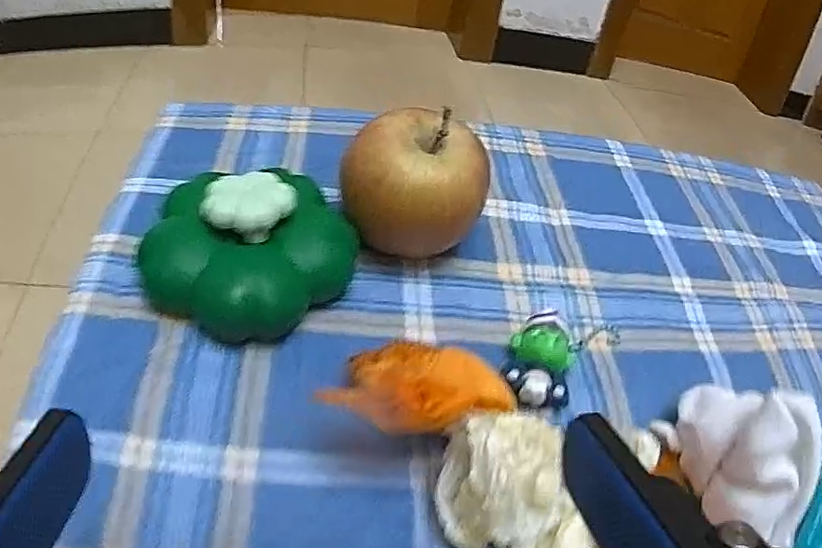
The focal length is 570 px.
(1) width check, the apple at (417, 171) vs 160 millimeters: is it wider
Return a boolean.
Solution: False
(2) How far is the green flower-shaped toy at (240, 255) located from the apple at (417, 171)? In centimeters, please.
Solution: 8.1 centimeters.
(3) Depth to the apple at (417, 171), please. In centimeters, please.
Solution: 23.7 centimeters.
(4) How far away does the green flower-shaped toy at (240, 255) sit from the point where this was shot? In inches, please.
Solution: 9.0 inches.
